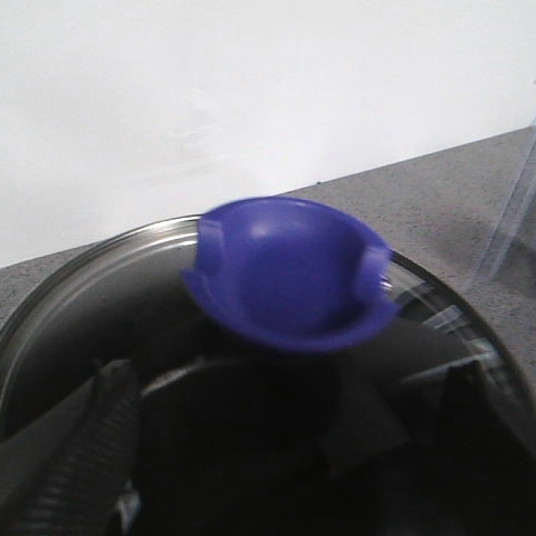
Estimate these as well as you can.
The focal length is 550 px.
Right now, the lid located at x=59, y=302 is 115 mm from the gripper tips.
